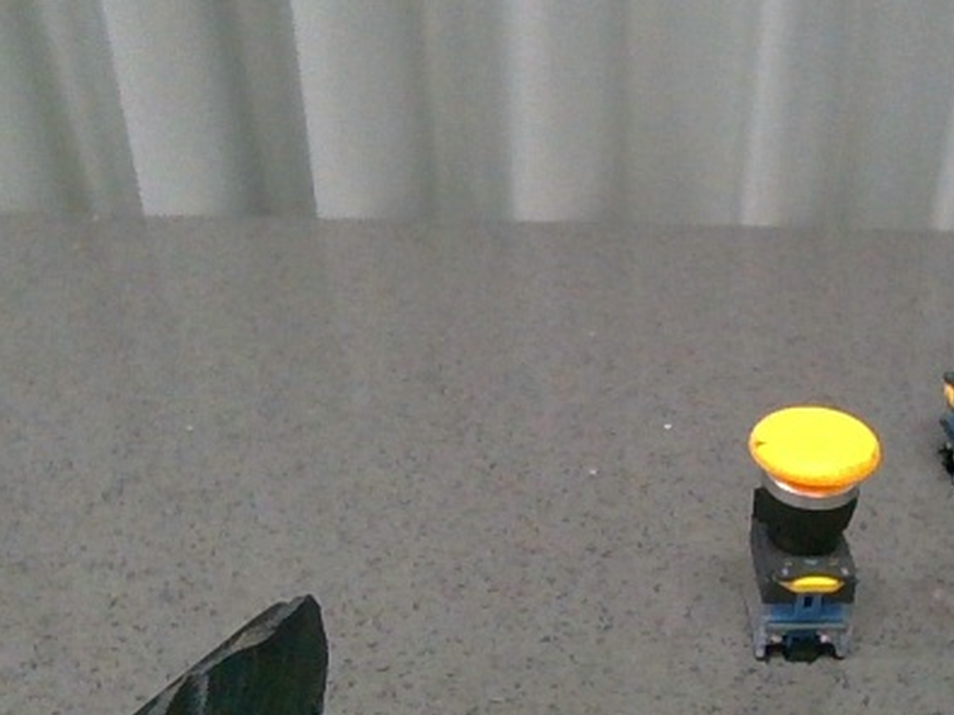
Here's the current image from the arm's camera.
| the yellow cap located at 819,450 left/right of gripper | right |
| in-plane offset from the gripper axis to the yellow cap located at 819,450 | right: 5 cm, down: 8 cm |
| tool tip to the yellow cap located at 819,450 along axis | 16 cm |
